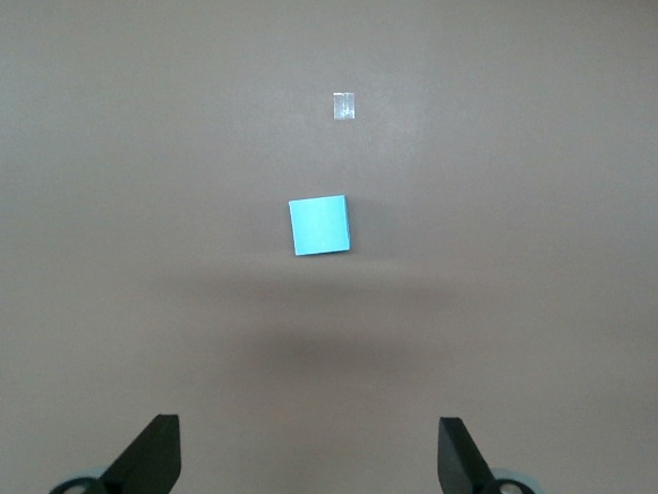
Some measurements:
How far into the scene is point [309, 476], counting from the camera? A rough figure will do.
Point [309, 476] lies at roughly 0.59 m from the camera.
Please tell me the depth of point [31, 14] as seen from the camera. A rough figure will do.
Seen from the camera, point [31, 14] lies at a depth of 0.51 m.
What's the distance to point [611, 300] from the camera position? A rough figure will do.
Along the camera's viewing axis, point [611, 300] is 0.53 m out.
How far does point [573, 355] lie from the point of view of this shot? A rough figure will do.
The photo places point [573, 355] at a depth of 0.55 m.
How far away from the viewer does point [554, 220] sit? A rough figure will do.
The depth of point [554, 220] is 0.52 m.
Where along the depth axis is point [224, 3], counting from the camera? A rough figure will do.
Point [224, 3] sits 0.50 m from the camera.
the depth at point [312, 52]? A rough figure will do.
Along the camera's viewing axis, point [312, 52] is 0.50 m out.
